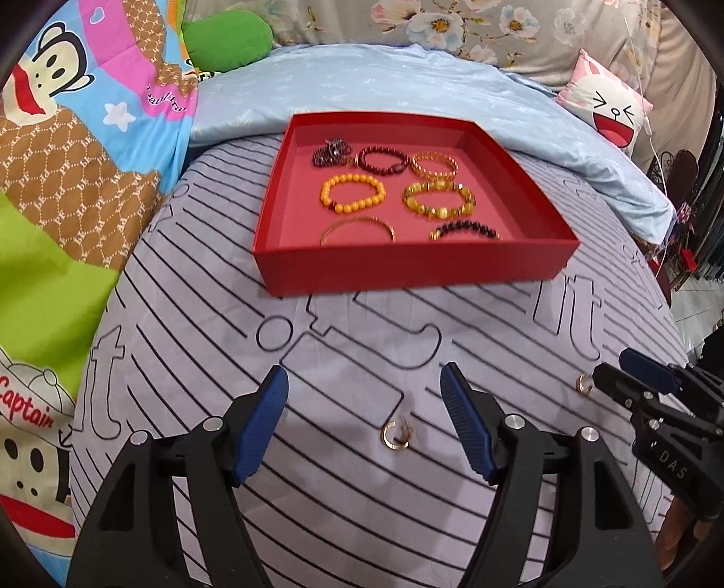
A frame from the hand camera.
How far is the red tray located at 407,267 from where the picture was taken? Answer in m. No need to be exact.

Maybe 0.18 m.

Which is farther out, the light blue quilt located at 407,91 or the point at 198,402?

Looks like the light blue quilt located at 407,91.

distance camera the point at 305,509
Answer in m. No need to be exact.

I'd estimate 0.12 m.

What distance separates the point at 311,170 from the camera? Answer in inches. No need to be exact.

Roughly 11 in.

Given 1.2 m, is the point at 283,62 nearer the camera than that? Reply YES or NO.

YES

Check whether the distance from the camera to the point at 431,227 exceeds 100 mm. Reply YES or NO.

YES

